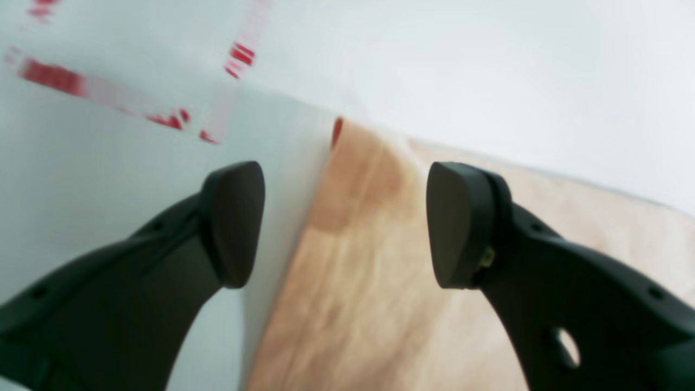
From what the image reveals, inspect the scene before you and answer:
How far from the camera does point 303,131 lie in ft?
0.438

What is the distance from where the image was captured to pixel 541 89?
7.04 inches

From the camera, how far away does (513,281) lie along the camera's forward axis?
74 mm

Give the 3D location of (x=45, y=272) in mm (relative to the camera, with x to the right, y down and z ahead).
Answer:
(-109, 26, 102)

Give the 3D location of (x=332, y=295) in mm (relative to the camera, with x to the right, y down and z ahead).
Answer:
(-10, 44, 133)

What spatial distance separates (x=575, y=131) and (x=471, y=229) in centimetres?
16.5

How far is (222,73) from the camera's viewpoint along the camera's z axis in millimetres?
125

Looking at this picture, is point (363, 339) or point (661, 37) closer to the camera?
point (363, 339)

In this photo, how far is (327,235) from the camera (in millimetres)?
134

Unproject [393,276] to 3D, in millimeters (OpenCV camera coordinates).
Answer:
(19, 37, 142)

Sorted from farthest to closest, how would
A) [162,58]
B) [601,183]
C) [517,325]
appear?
1. [601,183]
2. [162,58]
3. [517,325]

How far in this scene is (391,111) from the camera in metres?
0.148

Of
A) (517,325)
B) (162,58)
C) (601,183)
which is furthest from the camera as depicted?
(601,183)

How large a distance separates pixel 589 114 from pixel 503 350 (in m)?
0.158

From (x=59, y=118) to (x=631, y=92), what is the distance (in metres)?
0.323

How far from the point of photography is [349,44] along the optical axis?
0.143 meters

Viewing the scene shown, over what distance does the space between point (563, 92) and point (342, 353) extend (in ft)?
0.660

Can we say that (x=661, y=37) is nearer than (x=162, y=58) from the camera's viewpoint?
No

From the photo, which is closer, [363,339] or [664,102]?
[363,339]

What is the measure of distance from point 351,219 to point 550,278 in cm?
8.5

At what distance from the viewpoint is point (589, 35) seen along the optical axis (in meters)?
0.196

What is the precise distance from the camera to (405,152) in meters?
0.146

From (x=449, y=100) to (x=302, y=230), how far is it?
10.4cm
